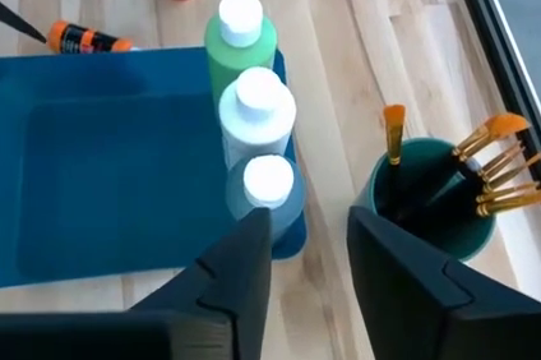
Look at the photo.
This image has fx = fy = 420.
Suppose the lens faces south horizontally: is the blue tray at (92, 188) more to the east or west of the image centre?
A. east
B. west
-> A. east
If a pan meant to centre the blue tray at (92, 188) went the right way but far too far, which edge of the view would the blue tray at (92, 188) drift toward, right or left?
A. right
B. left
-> A. right
